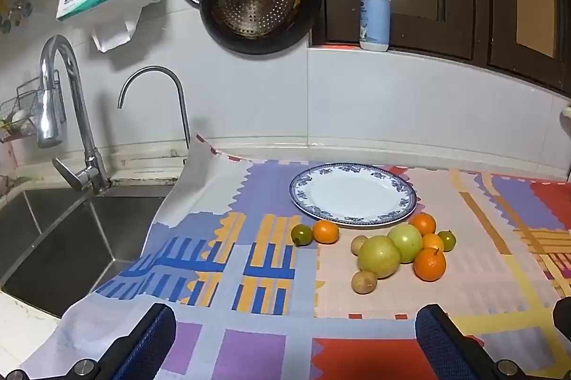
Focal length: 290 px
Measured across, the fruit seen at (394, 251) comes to 5.0 centimeters.
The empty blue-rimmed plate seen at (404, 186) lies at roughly 50.4 centimeters from the camera.
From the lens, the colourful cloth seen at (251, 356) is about 25.1 centimeters away.
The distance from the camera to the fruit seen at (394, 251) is 31.6 centimeters.
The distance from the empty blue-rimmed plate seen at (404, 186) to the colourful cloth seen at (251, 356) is 39.8 centimeters.
